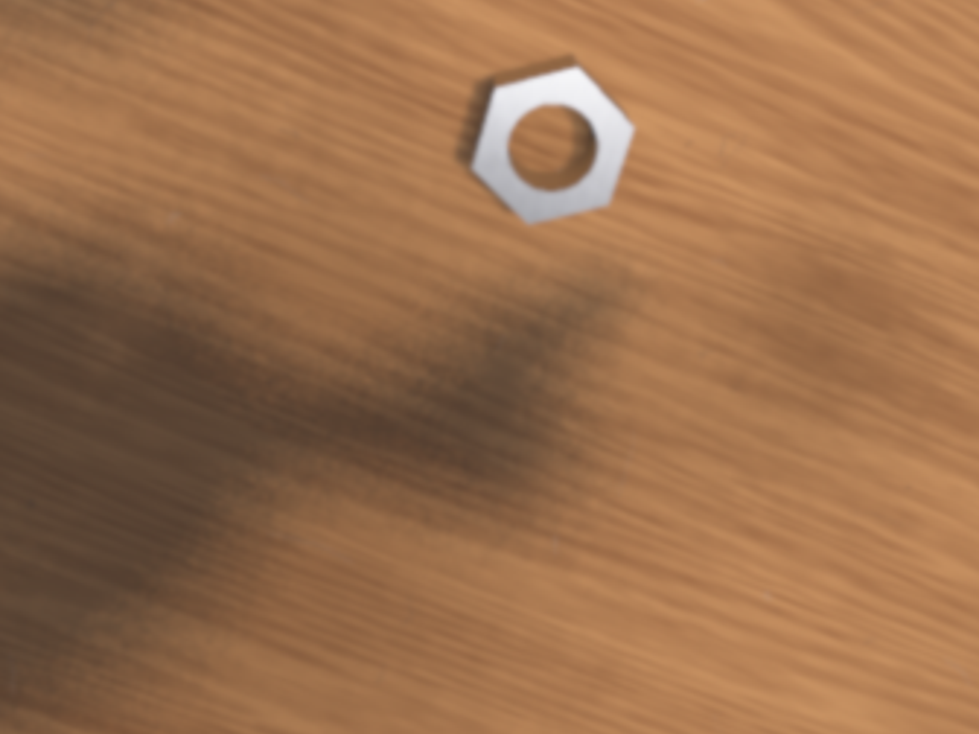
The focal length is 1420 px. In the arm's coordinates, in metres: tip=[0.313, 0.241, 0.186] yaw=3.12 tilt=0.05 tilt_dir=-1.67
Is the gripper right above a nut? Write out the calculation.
Nut: pixel (572, 179)
Spot straight below the gripper: (496, 187)
Offset right in the picture ≈ 0.014 m
Offset up in the picture ≈ 0.000 m
Picture right, in the arm's axes = (cos(yaw), sin(yaw)) = (cos(3.12), sin(3.12)) = (-1.000, 0.022)
Picture up, in the arm's axes = (-sin(yaw), cos(yaw)) = (-0.022, -1.000)
Move = offset right × picture right + offset up × picture up = 0.014 × (-1.000, 0.022) + 0.000 × (-0.022, -1.000) = (-0.014, 0.000) m
New position = tip + move = (0.313, 0.241) + (-0.014, 0.000) = (0.299, 0.241) m
Length of the move = √((-0.014)² + 0.000²) = 0.014 m
Lined up (within 0.02 m)? 0.014 < 0.02, so yes
